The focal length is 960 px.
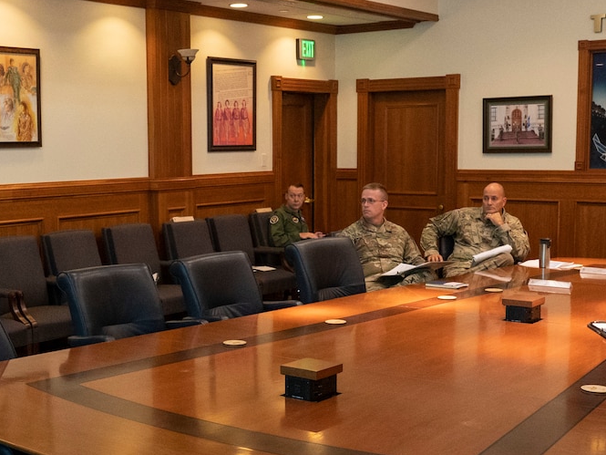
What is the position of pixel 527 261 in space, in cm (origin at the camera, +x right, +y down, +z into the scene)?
(170, 26, 746)

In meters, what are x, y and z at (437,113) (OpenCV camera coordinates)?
(1.39, -1.19, 10.20)

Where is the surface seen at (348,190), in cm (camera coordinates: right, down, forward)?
(50, -41, 1079)

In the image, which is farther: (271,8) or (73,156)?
(271,8)

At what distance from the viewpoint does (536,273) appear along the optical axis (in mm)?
6323

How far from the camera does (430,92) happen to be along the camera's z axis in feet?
33.6

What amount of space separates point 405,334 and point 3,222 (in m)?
3.86

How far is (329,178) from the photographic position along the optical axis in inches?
424

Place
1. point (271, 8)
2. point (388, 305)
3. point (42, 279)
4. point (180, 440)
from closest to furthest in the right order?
point (180, 440) < point (388, 305) < point (42, 279) < point (271, 8)

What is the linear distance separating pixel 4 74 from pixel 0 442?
16.1 feet

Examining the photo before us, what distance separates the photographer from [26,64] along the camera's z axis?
7227 mm

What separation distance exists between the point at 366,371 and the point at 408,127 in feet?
23.1

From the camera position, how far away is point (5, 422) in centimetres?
283

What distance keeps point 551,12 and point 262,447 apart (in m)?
7.60

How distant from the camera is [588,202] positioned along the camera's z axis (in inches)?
364

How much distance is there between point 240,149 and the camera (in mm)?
9487

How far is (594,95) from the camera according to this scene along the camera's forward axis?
920cm

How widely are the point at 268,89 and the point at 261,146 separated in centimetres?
60

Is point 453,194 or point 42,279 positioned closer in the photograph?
point 42,279

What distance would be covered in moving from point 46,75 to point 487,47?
4551mm

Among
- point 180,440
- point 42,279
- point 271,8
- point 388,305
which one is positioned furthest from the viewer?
point 271,8

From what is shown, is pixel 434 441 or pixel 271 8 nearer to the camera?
pixel 434 441

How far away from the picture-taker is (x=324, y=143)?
10.8 metres
